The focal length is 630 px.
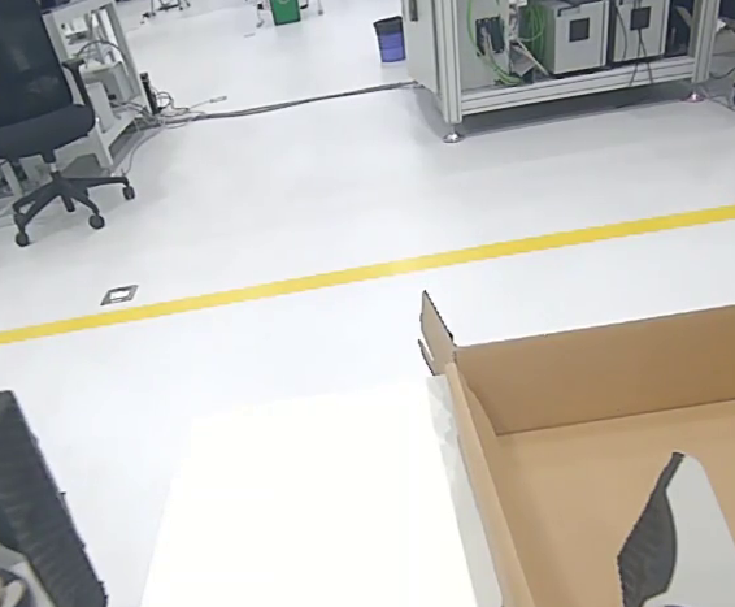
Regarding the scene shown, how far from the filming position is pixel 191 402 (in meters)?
1.71

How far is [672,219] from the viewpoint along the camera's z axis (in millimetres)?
2230

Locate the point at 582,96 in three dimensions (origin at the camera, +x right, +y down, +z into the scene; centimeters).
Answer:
(108.2, -102.7, 339.1)

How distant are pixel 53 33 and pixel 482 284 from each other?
2518mm

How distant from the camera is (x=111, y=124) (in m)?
3.84

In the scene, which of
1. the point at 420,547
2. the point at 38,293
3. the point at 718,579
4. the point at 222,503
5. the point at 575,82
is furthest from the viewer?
the point at 575,82

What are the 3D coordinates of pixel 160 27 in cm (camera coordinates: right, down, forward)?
(-205.7, -270.5, 653.8)

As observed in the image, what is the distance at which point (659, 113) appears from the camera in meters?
3.04

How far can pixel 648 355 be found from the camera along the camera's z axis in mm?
421

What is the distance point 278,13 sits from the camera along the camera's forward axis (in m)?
6.35

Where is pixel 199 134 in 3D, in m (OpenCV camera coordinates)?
(-1.036, -1.027, 3.993)

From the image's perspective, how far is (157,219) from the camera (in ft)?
9.63

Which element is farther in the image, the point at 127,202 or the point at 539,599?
the point at 127,202

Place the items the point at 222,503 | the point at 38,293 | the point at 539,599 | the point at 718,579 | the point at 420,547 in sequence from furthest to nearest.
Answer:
the point at 38,293 → the point at 222,503 → the point at 420,547 → the point at 539,599 → the point at 718,579

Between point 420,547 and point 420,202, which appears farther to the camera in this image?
point 420,202

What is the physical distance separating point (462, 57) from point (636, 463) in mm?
3078

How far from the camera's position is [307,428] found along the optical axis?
467mm

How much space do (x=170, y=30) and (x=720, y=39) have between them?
494.3cm

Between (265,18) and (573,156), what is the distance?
15.285 feet

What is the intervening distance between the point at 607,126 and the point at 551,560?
116.74 inches

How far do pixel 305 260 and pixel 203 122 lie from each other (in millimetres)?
2262

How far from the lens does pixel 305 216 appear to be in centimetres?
268.6
